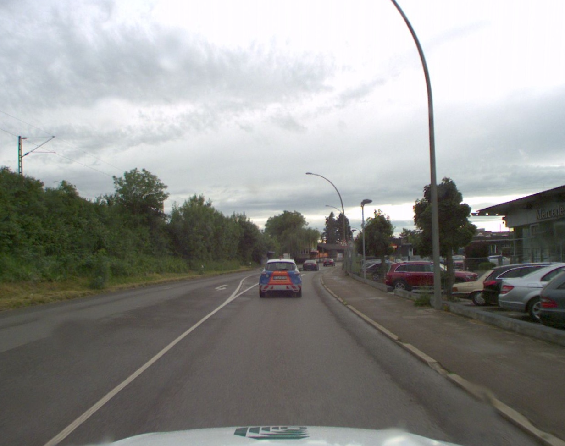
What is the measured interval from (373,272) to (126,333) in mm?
26928

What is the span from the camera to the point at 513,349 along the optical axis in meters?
6.75

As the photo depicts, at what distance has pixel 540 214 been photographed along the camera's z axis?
2989 cm

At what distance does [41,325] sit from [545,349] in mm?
10067

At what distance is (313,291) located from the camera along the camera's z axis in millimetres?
20337

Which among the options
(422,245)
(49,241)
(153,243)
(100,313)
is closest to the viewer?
(100,313)

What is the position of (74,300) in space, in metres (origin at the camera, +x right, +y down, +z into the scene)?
(-7.90, 2.88, 16.27)

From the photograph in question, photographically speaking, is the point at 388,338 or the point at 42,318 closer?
the point at 388,338

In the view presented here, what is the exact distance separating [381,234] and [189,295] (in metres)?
20.2

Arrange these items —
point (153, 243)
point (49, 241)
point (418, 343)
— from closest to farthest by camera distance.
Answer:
point (418, 343)
point (49, 241)
point (153, 243)

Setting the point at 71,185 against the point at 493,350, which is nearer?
the point at 493,350

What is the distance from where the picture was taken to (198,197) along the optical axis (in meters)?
58.8

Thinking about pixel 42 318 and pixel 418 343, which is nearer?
pixel 418 343

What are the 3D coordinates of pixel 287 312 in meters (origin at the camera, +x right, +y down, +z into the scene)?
(0.11, 2.49, 12.29)

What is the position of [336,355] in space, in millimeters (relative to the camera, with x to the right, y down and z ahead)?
(831, 2056, 6865)

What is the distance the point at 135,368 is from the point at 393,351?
4040 mm

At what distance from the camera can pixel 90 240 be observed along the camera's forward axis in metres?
25.3

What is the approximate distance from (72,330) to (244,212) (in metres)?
68.0

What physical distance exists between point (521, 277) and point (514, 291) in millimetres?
383

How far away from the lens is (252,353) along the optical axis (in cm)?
698

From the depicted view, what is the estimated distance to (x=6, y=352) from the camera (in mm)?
6894

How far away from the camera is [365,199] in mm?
27462

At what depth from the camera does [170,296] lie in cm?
1743
